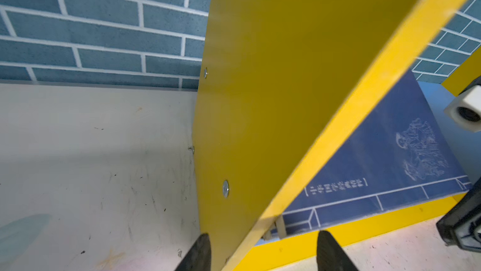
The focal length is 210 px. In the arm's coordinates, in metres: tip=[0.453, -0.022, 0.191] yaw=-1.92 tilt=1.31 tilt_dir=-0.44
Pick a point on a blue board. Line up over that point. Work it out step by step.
Blue board: at (394, 168)
Going straight down, the gripper lands: below the picture
Error right in the picture ≈ 0.100 m
Error up in the picture ≈ 0.053 m
Picture right, in the arm's axes = (cos(yaw), sin(yaw)) = (cos(-1.92), sin(-1.92)) = (-0.342, -0.940)
Picture up, in the arm's axes = (-sin(yaw), cos(yaw)) = (0.940, -0.342)
Move = error right × picture right + error up × picture up = 0.100 × (-0.342, -0.940) + 0.053 × (0.940, -0.342) = (0.016, -0.112) m
New position = tip + move = (0.453, -0.022) + (0.016, -0.112) = (0.469, -0.134) m
Distance to move = √(0.016² + (-0.112)²) = 0.113 m
Lined up to begin with (within 0.02 m)? 0.113 ≥ 0.02, so no
